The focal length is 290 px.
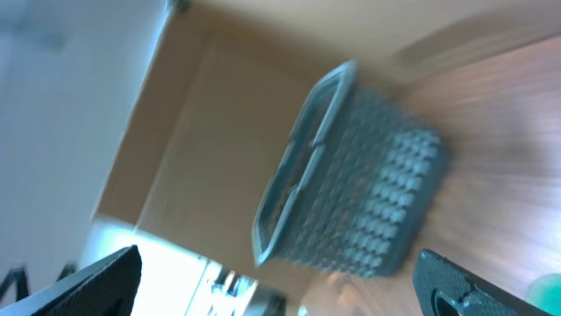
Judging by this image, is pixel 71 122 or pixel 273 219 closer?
pixel 273 219

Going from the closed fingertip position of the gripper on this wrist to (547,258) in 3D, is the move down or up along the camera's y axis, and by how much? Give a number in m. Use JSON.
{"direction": "down", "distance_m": 0.091}

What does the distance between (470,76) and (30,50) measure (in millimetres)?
3298

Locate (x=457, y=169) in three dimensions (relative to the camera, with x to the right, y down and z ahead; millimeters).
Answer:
(346, 25, 545)

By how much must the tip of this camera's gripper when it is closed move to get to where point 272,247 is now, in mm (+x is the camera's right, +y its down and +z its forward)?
(-10, 134, 439)

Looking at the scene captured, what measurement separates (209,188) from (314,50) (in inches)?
22.59

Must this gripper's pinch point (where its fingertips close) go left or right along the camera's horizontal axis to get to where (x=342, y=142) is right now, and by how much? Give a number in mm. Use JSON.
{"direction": "right", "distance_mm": 120}

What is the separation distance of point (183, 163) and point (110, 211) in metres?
0.287

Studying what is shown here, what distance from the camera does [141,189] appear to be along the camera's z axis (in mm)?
931

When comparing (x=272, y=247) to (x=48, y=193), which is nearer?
(x=272, y=247)

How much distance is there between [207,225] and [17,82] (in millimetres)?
2727

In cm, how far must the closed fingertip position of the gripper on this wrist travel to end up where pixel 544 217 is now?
45.1

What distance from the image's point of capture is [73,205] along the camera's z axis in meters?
2.623

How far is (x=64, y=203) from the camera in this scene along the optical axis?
8.579 ft

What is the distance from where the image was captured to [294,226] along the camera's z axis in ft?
1.750

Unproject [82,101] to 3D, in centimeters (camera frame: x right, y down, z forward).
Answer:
(-177.1, -50.5, 255.8)

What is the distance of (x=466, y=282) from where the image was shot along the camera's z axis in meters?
0.070

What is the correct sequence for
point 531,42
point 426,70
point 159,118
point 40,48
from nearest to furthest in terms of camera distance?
point 531,42, point 426,70, point 159,118, point 40,48

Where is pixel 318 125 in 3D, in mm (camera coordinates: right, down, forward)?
(114, -90, 800)

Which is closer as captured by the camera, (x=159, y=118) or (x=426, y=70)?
(x=426, y=70)

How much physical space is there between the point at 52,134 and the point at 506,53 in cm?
320.9

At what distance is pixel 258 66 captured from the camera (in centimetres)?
92.7

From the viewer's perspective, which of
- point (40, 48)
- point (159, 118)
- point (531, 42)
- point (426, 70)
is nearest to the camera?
point (531, 42)

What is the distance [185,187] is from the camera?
3.101ft

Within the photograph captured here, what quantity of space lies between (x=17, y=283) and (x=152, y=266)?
88.26 inches

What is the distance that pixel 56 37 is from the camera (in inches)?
98.22

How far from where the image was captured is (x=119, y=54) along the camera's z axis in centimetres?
254.2
